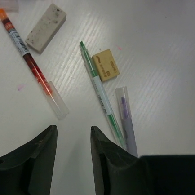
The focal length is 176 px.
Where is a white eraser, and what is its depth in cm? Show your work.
Position in the image: (45, 34)
Edge pixels: (31, 48), (60, 8)
Size in pixels = sqrt((60 - 31)^2 + (48 - 8)^2) = 49 px
Actual size: about 5.5 cm
Depth = focal length * actual size / size in pixels = 176 * 5.5 / 49 = 19.8 cm
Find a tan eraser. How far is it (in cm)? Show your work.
Position in the image: (105, 64)
Edge pixels: (100, 52), (111, 78)
Size in pixels = sqrt((111 - 100)^2 + (78 - 52)^2) = 28 px
Actual size: about 3.3 cm
Depth = focal length * actual size / size in pixels = 176 * 3.3 / 28 = 20.7 cm
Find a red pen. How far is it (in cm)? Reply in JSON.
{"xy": [32, 67], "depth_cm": 20.0}
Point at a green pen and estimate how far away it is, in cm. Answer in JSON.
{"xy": [101, 94], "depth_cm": 20.8}
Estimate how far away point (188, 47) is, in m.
0.220
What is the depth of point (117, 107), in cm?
21.7
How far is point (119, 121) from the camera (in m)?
0.218
